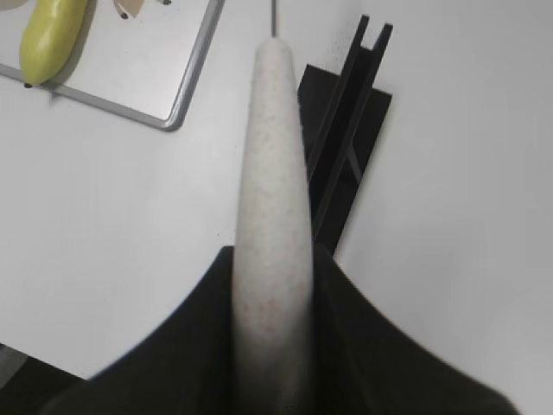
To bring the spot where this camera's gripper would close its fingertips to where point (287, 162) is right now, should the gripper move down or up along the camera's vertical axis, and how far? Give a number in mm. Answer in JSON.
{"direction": "up", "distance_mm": 33}

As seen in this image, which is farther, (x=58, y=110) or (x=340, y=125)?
(x=58, y=110)

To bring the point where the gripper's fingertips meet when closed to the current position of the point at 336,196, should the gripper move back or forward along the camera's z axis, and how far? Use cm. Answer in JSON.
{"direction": "forward", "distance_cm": 23.9}

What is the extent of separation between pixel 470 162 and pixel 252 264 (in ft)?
1.05

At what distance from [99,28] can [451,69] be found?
30.2 cm

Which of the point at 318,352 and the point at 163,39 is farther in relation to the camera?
the point at 163,39

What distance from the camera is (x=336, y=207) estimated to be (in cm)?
36.0

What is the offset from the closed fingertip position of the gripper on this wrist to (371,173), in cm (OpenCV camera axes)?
(8.1, -4.1, 24.2)

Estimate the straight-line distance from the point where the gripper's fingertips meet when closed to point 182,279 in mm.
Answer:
263

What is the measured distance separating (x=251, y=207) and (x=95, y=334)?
330mm

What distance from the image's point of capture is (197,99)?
0.37m

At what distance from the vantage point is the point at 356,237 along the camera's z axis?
363 mm

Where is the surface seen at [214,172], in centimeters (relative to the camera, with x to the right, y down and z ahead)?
(-5.5, -1.7, 36.8)

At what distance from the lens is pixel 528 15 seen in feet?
1.18

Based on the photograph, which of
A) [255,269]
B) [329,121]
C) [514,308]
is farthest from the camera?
[514,308]

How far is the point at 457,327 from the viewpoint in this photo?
14.11 inches

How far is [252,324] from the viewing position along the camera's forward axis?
0.09m

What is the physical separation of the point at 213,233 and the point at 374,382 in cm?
31.3

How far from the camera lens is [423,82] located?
0.36 m

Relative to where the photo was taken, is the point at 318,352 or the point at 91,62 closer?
the point at 318,352

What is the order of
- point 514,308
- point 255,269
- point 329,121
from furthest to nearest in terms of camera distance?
point 514,308 > point 329,121 > point 255,269

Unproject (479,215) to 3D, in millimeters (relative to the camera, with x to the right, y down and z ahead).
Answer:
(169, 20, 360)

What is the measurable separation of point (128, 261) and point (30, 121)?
15.0 cm

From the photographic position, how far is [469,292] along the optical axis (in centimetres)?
35.9

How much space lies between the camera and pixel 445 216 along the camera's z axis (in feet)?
1.18

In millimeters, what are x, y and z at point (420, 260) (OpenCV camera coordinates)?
(120, 58, 360)

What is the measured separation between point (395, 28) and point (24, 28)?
1.050 ft
